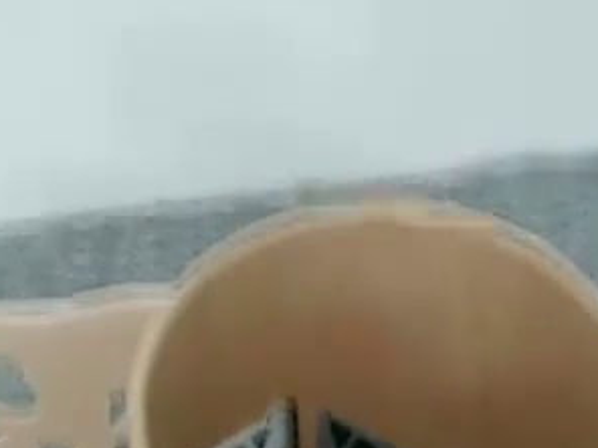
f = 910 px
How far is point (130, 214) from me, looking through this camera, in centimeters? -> 47.3 cm
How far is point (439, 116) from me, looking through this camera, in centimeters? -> 48.5 cm
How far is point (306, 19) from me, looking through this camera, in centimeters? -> 42.9 cm
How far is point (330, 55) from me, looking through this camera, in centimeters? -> 44.4 cm
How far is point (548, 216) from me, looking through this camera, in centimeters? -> 47.3 cm
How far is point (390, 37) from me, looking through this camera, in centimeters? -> 44.5 cm
